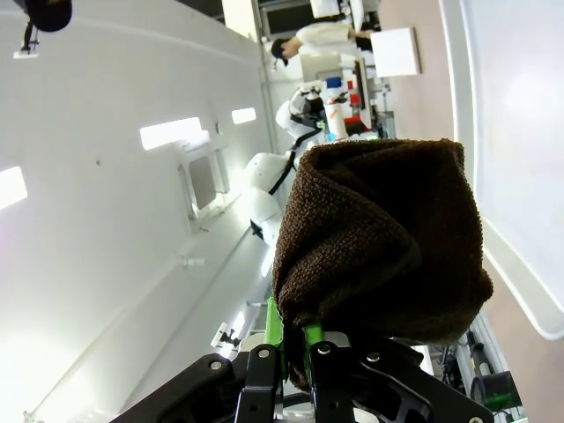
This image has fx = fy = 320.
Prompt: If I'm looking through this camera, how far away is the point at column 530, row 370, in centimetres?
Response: 22.6

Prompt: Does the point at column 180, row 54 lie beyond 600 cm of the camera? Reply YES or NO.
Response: NO

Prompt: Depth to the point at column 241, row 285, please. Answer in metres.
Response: 3.997

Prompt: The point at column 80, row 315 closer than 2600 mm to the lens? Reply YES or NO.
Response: YES

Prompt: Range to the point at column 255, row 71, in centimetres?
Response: 520.7

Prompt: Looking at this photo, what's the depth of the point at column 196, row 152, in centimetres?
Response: 322.9

